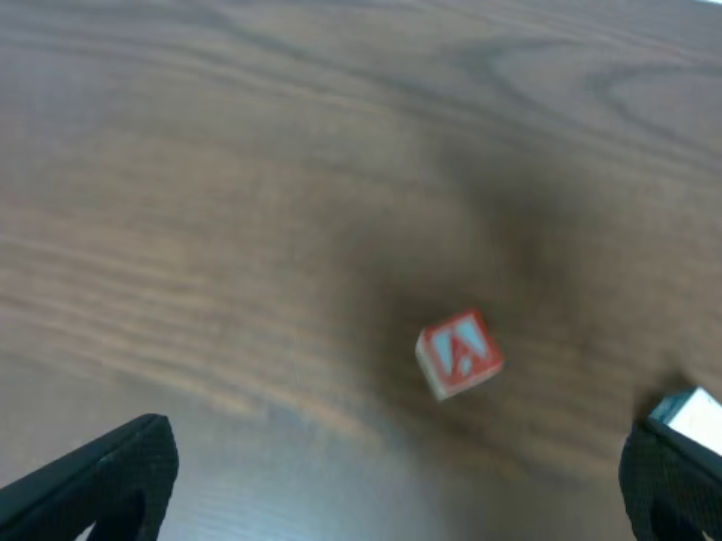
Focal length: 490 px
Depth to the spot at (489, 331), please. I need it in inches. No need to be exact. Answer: 10
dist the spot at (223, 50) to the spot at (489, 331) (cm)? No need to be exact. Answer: 25
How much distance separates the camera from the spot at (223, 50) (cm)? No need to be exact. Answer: 33
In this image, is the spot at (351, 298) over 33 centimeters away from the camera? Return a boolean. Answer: False
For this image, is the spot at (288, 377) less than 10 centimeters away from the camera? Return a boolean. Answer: False
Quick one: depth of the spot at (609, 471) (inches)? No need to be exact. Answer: 9
